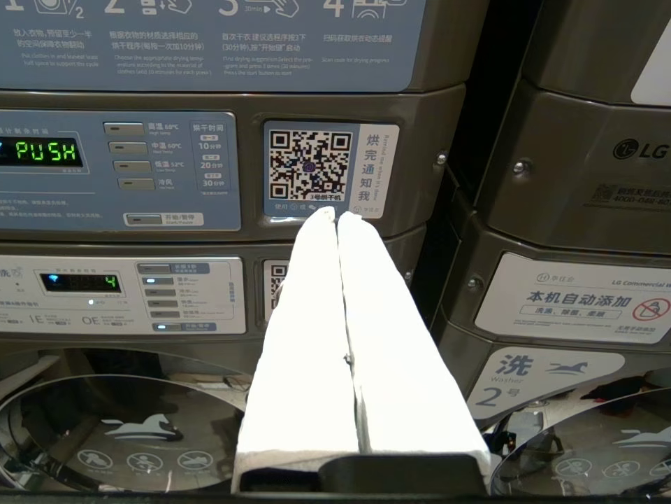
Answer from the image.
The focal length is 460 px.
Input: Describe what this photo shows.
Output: The photo shows the fronts of commercial laundry machines, with control panels, printed instructions in Chinese and English, and round doors below. A pale two-fingered gripper reaches up from the bottom of the view. An LG logo can be seen on the machine to the right.
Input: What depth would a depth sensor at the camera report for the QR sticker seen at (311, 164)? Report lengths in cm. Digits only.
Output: 35.3
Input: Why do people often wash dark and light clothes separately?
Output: To stop dye from staining the light ones
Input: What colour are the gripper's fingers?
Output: The gripper's fingers are white.
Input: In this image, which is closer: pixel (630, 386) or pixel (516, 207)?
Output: pixel (516, 207)
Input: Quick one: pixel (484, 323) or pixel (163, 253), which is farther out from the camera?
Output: pixel (484, 323)
